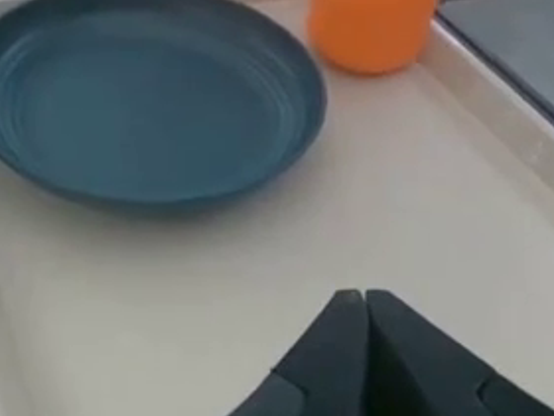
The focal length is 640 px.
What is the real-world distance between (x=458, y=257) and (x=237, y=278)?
4.86 inches

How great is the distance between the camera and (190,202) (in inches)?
12.04

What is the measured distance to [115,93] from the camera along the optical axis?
1.239 ft

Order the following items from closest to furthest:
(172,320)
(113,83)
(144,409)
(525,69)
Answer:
1. (144,409)
2. (172,320)
3. (113,83)
4. (525,69)

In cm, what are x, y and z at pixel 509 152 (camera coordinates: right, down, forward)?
(15.4, -3.6, 41.2)

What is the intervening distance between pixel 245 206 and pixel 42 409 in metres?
0.146

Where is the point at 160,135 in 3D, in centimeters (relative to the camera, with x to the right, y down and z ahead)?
(-6.5, -4.1, 36.2)

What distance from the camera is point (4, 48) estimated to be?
0.368 m

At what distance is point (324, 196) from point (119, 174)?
0.370 feet

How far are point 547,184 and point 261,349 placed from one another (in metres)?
0.222

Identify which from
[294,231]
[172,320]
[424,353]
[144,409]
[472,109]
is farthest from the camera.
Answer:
[472,109]

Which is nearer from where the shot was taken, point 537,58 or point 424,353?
point 424,353

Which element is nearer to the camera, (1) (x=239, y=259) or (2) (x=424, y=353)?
(2) (x=424, y=353)

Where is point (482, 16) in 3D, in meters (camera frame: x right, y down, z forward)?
(0.778, -0.723, 2.377)

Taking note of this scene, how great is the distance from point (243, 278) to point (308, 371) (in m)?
0.243

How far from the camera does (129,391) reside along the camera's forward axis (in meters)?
0.268

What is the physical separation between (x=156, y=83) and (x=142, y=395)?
19.7cm

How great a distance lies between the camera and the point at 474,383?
0.071 metres

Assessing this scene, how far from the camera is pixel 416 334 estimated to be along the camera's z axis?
85 mm

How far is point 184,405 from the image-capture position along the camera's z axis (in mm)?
267

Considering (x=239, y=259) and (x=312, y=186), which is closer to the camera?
(x=239, y=259)

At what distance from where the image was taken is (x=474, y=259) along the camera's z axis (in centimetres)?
34.6

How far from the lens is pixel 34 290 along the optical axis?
0.963 feet
